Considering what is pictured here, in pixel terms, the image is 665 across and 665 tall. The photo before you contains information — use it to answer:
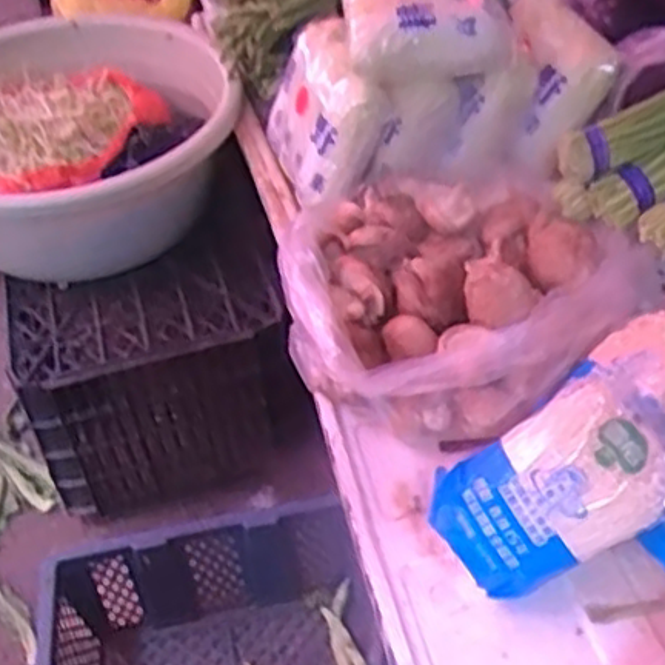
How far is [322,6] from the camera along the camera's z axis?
3.515ft

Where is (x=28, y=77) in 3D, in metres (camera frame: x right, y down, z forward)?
(-0.422, -0.353, 1.292)

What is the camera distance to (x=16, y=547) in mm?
1170

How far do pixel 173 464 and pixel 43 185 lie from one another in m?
0.370

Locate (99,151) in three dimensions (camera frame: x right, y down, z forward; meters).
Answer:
(-0.298, -0.231, 1.189)

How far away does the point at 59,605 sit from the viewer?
3.184 ft

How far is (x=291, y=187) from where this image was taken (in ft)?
3.310

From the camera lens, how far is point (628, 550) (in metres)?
0.693

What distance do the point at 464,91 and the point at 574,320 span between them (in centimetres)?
31.8

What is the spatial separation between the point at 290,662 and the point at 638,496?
1.809ft

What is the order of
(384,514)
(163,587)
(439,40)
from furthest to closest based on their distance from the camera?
(163,587)
(439,40)
(384,514)

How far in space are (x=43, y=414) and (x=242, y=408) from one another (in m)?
0.232

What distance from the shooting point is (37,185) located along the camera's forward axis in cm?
106.0

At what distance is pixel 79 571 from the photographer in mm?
992

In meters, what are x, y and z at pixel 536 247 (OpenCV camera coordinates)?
(0.182, -0.076, 0.839)

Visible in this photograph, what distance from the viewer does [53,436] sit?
1.071 meters

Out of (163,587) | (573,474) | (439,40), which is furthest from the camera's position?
(163,587)

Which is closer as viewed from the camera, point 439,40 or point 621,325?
point 621,325

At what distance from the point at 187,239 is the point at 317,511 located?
37.9 cm

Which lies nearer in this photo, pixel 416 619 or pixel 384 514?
pixel 416 619

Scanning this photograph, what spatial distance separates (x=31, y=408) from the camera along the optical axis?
3.414ft

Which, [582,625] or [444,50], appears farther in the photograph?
[444,50]

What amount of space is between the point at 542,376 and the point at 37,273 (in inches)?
25.27
